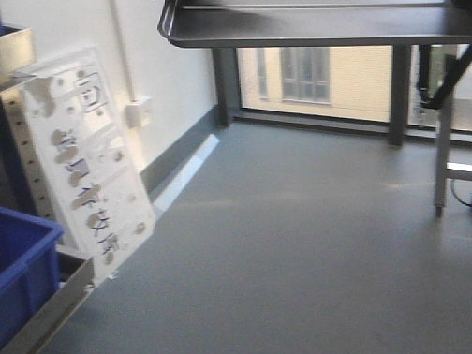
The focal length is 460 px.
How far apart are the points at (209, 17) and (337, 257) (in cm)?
118.6
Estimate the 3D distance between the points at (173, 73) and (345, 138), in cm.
83.2
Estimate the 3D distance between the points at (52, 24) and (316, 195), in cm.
102.9
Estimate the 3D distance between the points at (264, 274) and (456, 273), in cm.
55.9
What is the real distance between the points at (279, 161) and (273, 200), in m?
0.278
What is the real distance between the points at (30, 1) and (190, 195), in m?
0.845
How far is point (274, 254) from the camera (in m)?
1.436
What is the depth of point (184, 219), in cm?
161.5
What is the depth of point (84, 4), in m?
1.470
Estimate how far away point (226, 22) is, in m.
0.335
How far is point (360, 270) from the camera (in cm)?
135.2
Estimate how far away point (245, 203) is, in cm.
169.5
